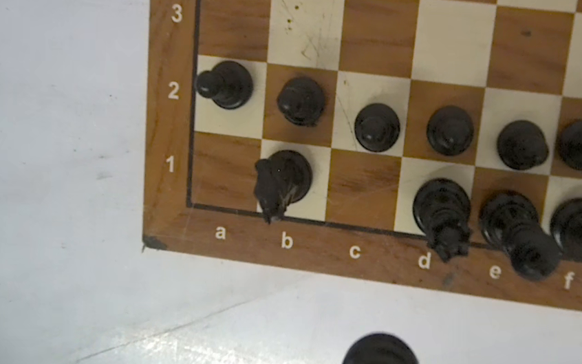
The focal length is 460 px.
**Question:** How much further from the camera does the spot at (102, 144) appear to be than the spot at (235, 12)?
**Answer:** The depth gap between the spot at (235, 12) and the farther spot at (102, 144) is 40mm.

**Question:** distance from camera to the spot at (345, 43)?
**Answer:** The camera sees the spot at (345, 43) at a depth of 157mm.

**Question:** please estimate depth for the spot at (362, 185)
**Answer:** The estimated depth of the spot at (362, 185) from the camera is 164mm.

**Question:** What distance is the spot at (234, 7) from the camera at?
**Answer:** Looking through the camera, the spot at (234, 7) is about 166mm away.

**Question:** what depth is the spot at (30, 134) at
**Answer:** The spot at (30, 134) has a depth from the camera of 213mm.

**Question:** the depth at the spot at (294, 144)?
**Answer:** The estimated depth of the spot at (294, 144) from the camera is 168mm.

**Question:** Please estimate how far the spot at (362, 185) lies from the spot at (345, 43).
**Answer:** As the crow flies, the spot at (362, 185) to the spot at (345, 43) is 47mm.

